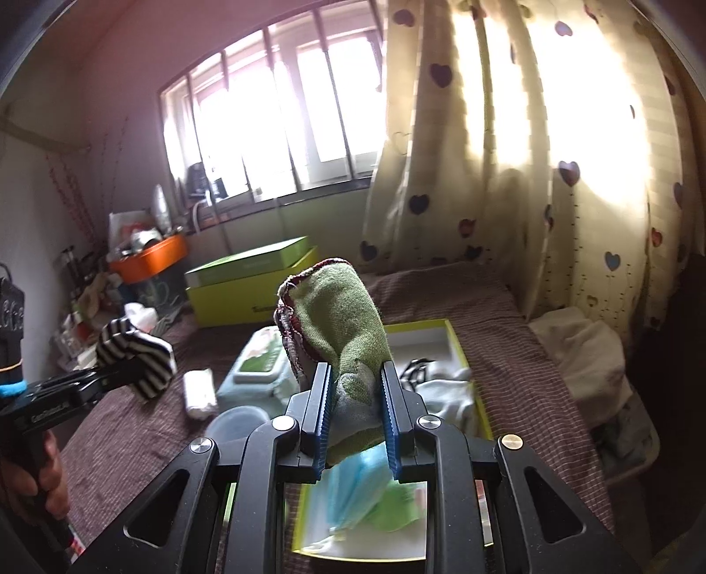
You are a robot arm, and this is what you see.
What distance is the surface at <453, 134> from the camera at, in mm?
Approx. 419mm.
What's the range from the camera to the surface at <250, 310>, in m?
Approx. 0.507m.
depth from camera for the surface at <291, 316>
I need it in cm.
Approx. 14.5cm.
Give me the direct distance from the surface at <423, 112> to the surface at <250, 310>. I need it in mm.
Approx. 504mm.
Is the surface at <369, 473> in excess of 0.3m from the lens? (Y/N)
N.
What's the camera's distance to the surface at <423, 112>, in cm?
Approx. 39.9cm.
